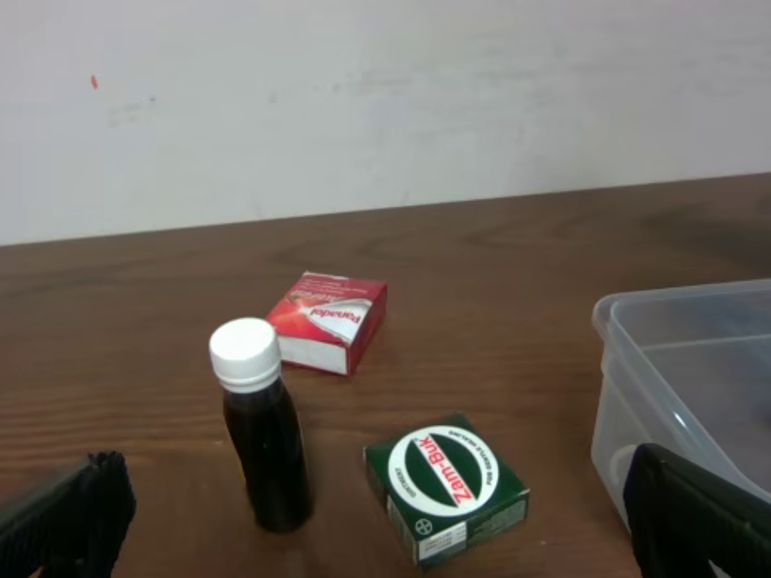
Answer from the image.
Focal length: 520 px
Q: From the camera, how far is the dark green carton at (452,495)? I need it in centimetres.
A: The depth is 25.0 cm.
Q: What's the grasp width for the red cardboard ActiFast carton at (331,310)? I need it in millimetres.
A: Around 77 mm, I'd say.
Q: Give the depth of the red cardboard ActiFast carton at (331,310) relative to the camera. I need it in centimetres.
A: It's about 37.9 cm away.
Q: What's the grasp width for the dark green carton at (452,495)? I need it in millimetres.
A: Somewhere near 62 mm.
